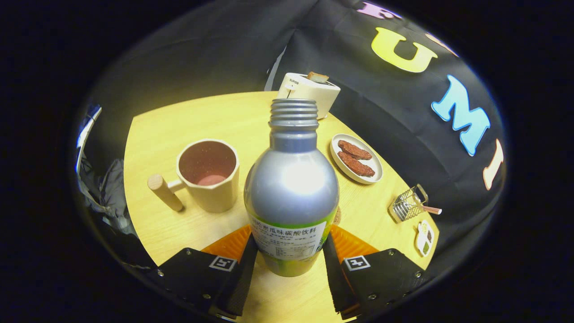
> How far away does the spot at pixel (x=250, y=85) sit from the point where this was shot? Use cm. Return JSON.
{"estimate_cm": 89.6}
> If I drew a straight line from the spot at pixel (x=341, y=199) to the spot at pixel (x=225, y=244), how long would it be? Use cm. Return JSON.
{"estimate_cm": 27.8}
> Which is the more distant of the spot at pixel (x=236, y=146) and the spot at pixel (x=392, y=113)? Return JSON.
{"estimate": "spot at pixel (x=392, y=113)"}
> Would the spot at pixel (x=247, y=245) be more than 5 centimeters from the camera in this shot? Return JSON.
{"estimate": true}
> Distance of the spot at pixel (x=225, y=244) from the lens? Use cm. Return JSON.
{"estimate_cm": 9.5}
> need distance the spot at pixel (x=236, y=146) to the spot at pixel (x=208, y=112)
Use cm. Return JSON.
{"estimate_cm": 24.9}
